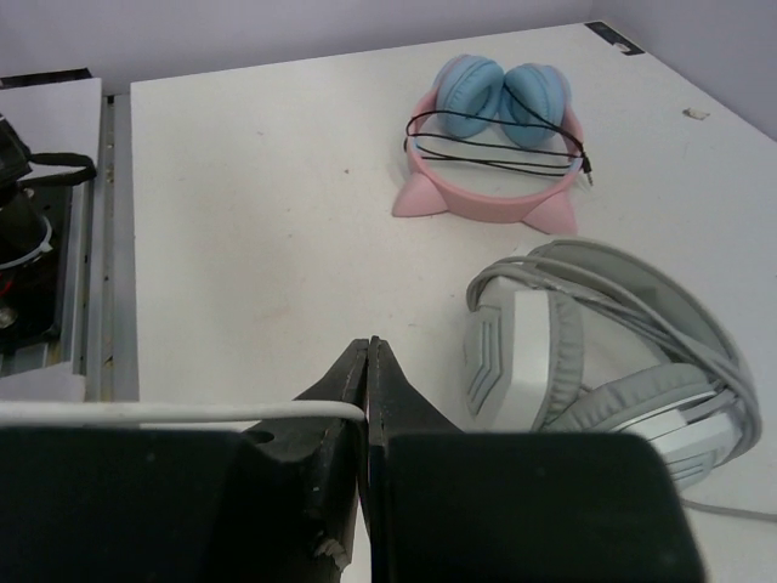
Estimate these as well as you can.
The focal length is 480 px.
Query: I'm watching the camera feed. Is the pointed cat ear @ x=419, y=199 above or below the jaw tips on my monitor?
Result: Above
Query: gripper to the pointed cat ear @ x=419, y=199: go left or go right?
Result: Right
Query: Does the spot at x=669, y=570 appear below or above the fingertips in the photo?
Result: Below
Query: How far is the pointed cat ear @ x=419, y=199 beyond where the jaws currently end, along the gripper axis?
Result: ~26.9 cm
